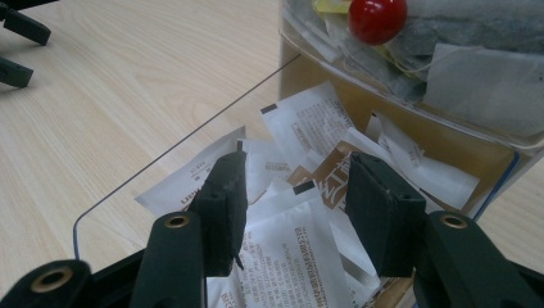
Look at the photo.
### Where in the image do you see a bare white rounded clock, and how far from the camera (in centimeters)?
No bare white rounded clock in view

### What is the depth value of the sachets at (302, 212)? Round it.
10 centimeters

